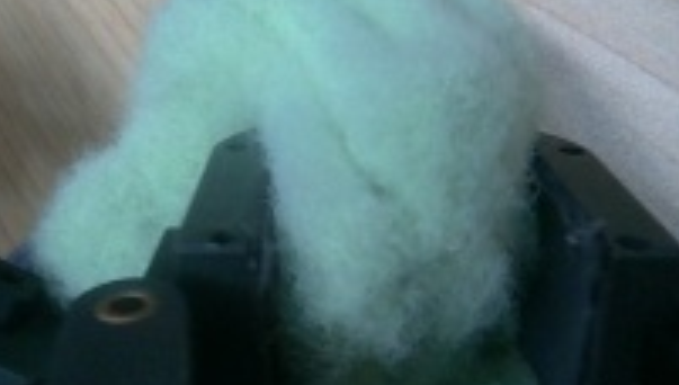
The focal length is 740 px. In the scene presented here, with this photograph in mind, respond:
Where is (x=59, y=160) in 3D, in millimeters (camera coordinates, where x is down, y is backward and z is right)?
(-7, -154, -60)

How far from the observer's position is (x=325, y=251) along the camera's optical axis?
7.5cm

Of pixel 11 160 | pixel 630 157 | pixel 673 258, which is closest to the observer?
pixel 673 258

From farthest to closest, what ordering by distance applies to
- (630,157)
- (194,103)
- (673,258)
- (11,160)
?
(11,160) → (630,157) → (194,103) → (673,258)

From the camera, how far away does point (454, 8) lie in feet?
0.275

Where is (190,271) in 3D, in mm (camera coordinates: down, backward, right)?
(8, -71, -14)

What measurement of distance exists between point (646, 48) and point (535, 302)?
5.5 centimetres

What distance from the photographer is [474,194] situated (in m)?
0.079

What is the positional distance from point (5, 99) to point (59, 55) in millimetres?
16

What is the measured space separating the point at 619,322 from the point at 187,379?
4.2 cm

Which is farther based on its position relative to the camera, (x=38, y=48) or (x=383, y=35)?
(x=38, y=48)

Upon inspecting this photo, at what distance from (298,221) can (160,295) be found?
0.053 feet

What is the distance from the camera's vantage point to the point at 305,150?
8.0 cm

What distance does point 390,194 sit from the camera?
0.077 meters

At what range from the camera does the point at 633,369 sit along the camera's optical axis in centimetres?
7.3

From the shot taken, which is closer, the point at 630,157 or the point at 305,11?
the point at 305,11

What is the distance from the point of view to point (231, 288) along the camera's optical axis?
0.071 m

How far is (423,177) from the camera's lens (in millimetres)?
77

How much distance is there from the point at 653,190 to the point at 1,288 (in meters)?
0.089

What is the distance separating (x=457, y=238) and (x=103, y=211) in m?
0.046

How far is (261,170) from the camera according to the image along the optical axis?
0.084 meters

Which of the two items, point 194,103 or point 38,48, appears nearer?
point 194,103

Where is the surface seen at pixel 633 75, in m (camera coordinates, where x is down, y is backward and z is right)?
(-0.019, -0.116, 0.046)
